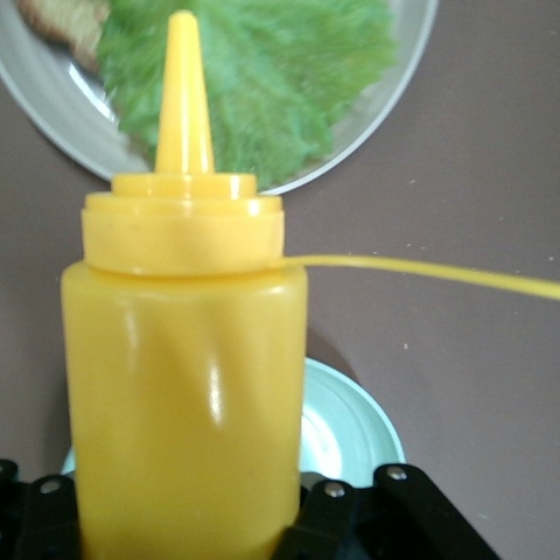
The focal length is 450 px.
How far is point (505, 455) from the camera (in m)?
0.302
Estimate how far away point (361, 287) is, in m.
0.259
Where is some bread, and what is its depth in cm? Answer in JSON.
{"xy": [71, 22], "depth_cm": 18.7}
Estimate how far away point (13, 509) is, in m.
0.102
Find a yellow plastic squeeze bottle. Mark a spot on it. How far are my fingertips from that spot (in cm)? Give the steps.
Where the fingertips would meet: at (206, 446), depth ≈ 16.4 cm
Yellow plastic squeeze bottle: at (184, 323), depth ≈ 7.5 cm
Ahead = object depth - fingertip depth = 7.5 - 16.4 = -8.9 cm
Right of the fingertips ≈ 0.2 cm
Down from the fingertips ≈ -5.3 cm
Total distance = √(ahead² + right² + down²) = √((-8.9)² + 0.2² + (-5.3)²) = 10.4 cm
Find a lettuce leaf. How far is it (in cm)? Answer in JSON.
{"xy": [288, 63], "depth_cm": 18.7}
